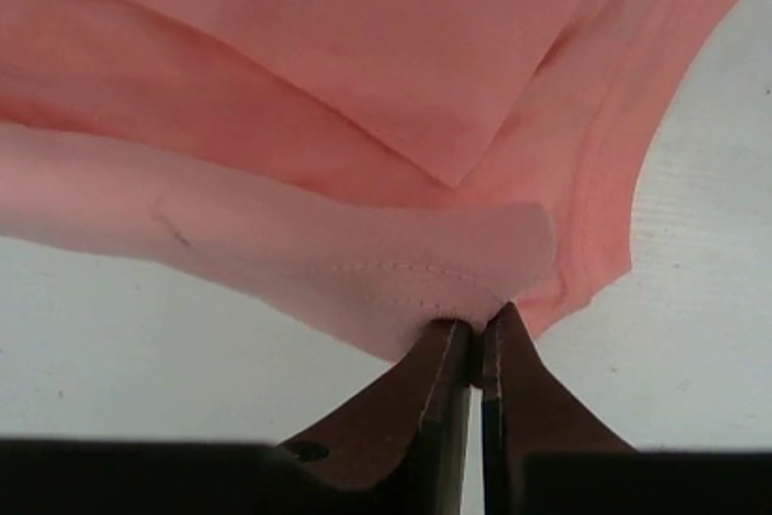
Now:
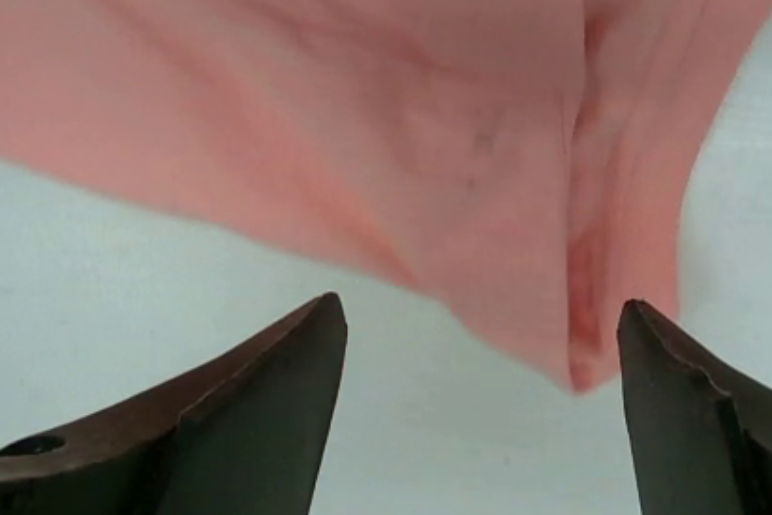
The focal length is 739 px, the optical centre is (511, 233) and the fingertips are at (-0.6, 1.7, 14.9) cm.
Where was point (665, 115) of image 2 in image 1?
[615, 126]
